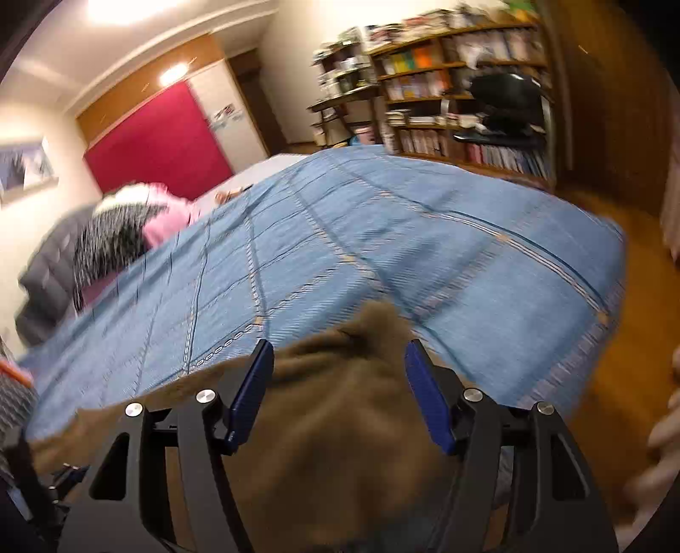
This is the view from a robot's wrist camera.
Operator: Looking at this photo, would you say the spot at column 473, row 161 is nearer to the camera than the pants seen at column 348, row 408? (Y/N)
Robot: N
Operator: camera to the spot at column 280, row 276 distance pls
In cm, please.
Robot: The camera is 37.2cm from the spot at column 280, row 276.
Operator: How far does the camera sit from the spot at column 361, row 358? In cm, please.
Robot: Estimated at 20.2cm.
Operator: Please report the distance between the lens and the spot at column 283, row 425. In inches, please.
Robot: About 6.7in.
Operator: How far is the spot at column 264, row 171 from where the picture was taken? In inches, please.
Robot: About 79.9in.
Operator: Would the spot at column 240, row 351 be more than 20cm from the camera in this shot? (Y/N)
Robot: Y
